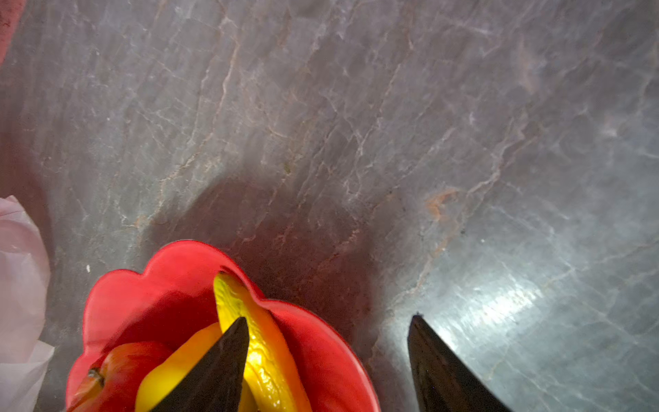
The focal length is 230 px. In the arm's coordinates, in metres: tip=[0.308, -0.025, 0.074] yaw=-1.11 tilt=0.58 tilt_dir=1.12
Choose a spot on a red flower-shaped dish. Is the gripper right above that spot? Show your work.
Red flower-shaped dish: at (159, 305)
Spot straight below the gripper: (358, 281)
Offset right in the image ≈ -0.146 m
Offset up in the image ≈ -0.025 m
Image right, in the arm's axes = (cos(yaw), sin(yaw)) = (cos(-1.11), sin(-1.11)) = (0.445, -0.896)
Image up, in the arm's axes = (-sin(yaw), cos(yaw)) = (0.896, 0.445)
Move = offset right × image right + offset up × image up = -0.146 × (0.445, -0.896) + (-0.025) × (0.896, 0.445) = (-0.087, 0.120) m
Target = tip + move = (0.308, -0.025) + (-0.087, 0.120) = (0.221, 0.095) m
Length of the move = √((-0.087)² + 0.120²) = 0.148 m
Lined up (within 0.02 m)? 0.148 ≥ 0.02, so no
